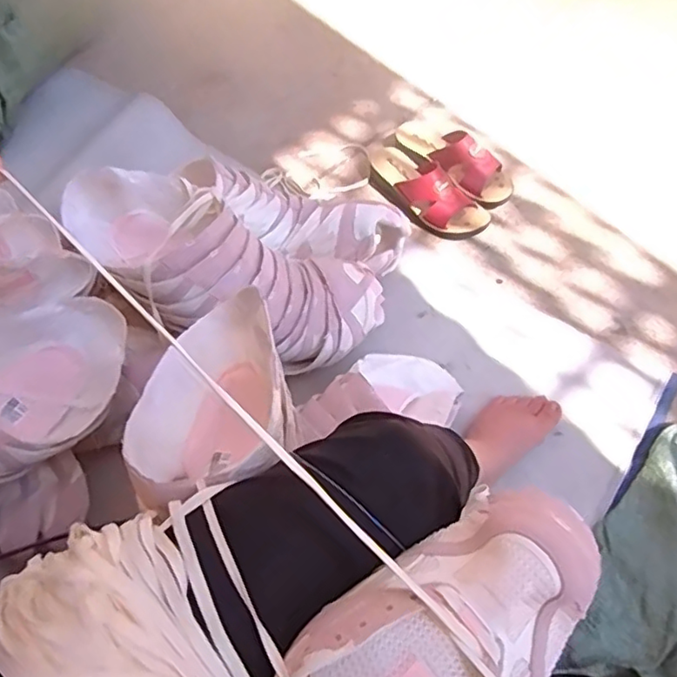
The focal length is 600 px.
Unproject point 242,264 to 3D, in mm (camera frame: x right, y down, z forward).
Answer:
(-112, -86, 699)

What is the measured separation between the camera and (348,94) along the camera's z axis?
1.155 m

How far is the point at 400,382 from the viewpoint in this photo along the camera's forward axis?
0.799 meters

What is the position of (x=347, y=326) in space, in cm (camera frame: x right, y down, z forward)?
(1.2, -1.5, 77.4)

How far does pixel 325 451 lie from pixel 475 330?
0.535 metres

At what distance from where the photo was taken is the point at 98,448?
77.6cm

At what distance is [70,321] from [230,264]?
0.636 feet

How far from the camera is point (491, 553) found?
36.1 cm

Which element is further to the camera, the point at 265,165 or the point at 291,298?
the point at 265,165

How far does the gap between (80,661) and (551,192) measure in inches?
38.06

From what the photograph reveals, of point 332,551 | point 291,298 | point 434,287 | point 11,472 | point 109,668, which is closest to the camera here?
point 109,668

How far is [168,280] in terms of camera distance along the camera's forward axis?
67.9 cm

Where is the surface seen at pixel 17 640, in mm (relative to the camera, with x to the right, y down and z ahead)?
(-174, 164, 325)

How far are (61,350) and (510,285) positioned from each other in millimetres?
648

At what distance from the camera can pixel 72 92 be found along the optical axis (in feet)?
3.540

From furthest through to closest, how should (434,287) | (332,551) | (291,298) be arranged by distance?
(434,287), (291,298), (332,551)

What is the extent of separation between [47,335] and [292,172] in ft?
1.738

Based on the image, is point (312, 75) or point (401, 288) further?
point (312, 75)

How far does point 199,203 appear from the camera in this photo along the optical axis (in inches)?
28.46

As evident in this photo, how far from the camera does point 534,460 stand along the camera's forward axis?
0.805 m

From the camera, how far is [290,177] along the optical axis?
1.042 metres

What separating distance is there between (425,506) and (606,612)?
17.24 inches
